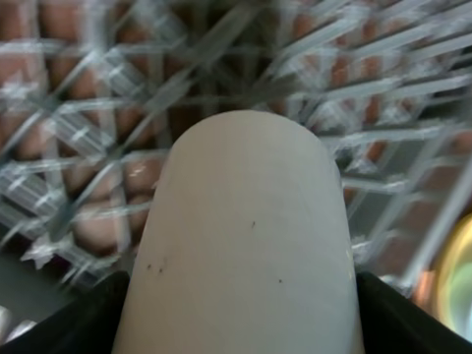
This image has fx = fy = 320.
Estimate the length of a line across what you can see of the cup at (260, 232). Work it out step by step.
True span ≈ 5.9 cm
Edges: (144, 232), (348, 232)
Span in the image = 348 - 144 = 204 px
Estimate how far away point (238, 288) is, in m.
0.07
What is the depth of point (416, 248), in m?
0.25
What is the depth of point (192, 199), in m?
0.09
